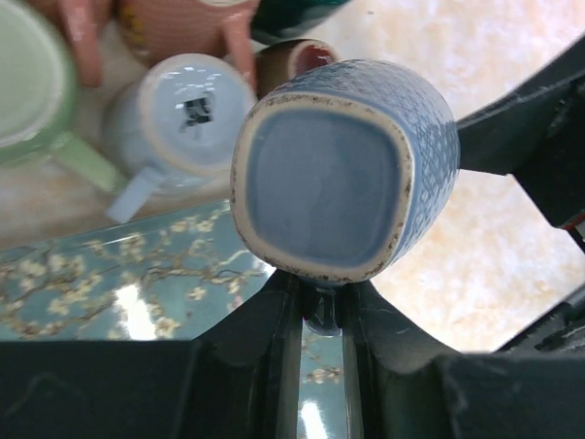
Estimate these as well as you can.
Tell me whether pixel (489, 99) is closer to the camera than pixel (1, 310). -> no
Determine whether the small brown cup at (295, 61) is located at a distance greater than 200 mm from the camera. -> yes
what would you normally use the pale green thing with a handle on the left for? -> it's for drinking things like coffee or tea.
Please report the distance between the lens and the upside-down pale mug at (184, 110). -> about 231 mm
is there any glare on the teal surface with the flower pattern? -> yeah, a couple of bright white reflections
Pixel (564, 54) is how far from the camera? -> about 174 mm
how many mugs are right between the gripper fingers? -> just one
